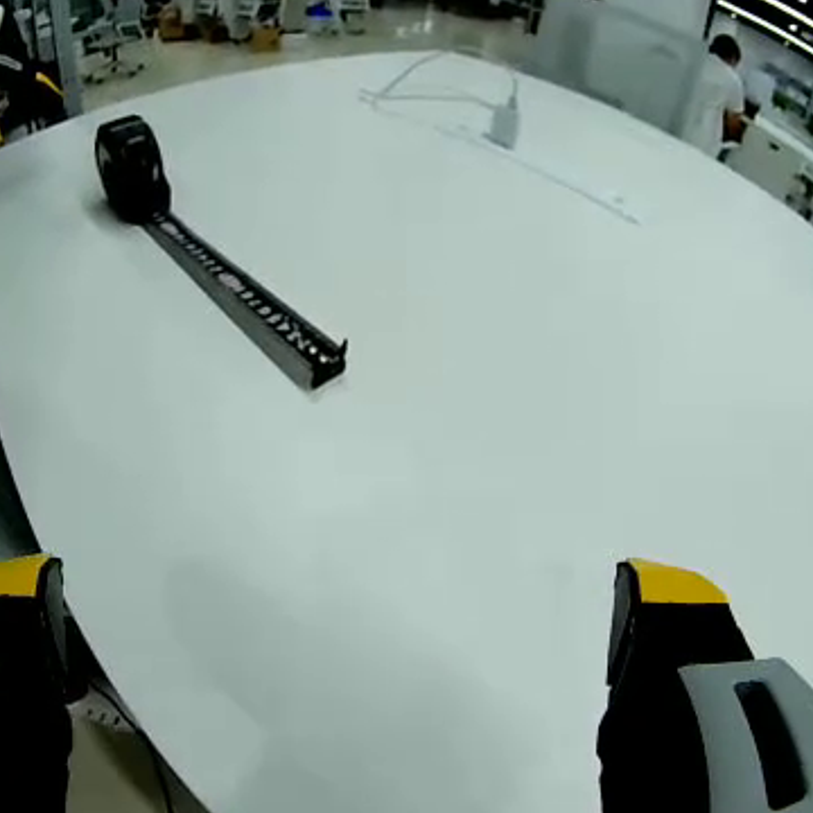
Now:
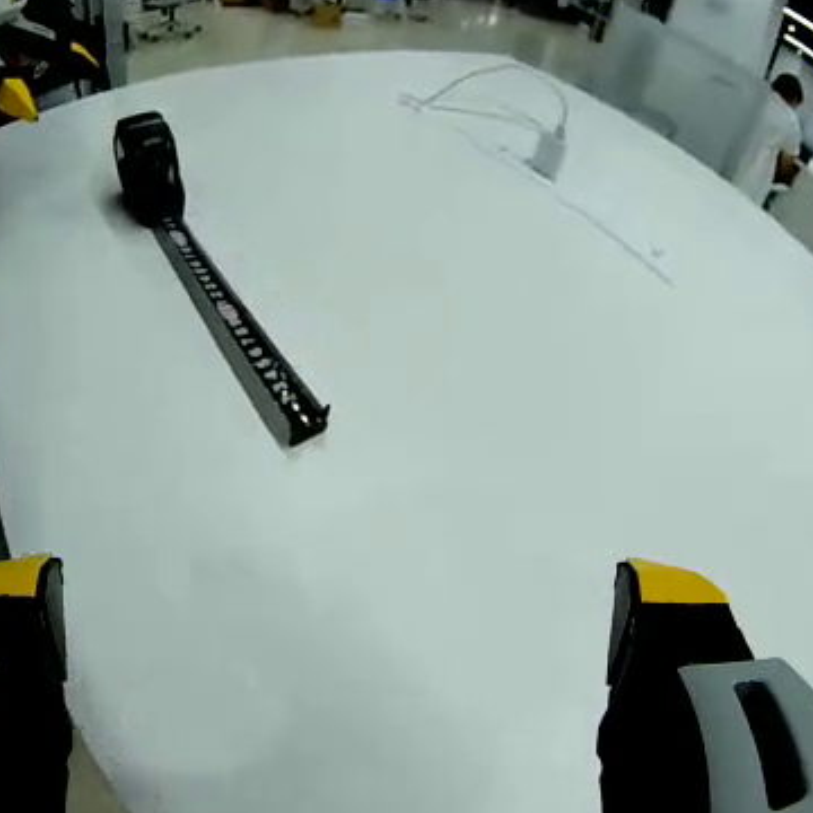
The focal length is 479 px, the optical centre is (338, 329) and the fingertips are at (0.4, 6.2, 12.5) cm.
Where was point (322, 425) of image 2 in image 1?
[341, 364]
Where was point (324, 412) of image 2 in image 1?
[341, 350]
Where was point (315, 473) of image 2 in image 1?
[335, 414]
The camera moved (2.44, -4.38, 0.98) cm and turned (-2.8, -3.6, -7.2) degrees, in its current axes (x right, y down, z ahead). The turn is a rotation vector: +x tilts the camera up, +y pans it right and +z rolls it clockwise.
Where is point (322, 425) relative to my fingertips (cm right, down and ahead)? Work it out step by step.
In image 1: (341, 364)
Lens distortion: small
Without the rotation = (341, 364) rotated by (2.8, 3.6, 7.2) degrees = (368, 343)
Disparity in y = 343 - 425 = -82 px
Pixels from centre = 343 - 329 = 14 px
Depth = (focal length × move down - pixels from centre × move ahead) / disparity = (479 × (-4.38) - 14 × 0.98) / (-82) = (-2098.02 - 13.72) / (-82) = -2111.74 / (-82) = 25.8 cm
Right of the camera = (x - centre x) × depth / focal length = (322 - 338) × 25.8 / 479 = -0.9 cm
Down from the camera = (y - centre y) × depth / focal length = (425 - 329) × 25.8 / 479 = 5.2 cm
From the fingertips = (right, down, depth) - fingertips = (-0.9, 5.2, 25.8) - (0.4, 6.2, 12.5) = (-1.3, -1.0, 13.3) cm
Is that point where the fingertips would close? no
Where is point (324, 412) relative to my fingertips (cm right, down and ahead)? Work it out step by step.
In image 1: (341, 350)
Lens distortion: small
Without the rotation = (341, 350) rotated by (2.8, 3.6, 7.2) degrees = (370, 329)
Disparity in y = 329 - 412 = -83 px
Pixels from centre = 329 - 329 = 0 px
Depth = (focal length × move down - pixels from centre × move ahead) / disparity = (479 × (-4.38) - 0 × 0.98) / (-83) = (-2098.02 - 0) / (-83) = -2098.02 / (-83) = 25.3 cm
Right of the camera = (x - centre x) × depth / focal length = (324 - 338) × 25.3 / 479 = -0.7 cm
Down from the camera = (y - centre y) × depth / focal length = (412 - 329) × 25.3 / 479 = 4.4 cm
From the fingertips = (right, down, depth) - fingertips = (-0.7, 4.4, 25.3) - (0.4, 6.2, 12.5) = (-1.1, -1.8, 12.8) cm
Is that point where the fingertips would close? no
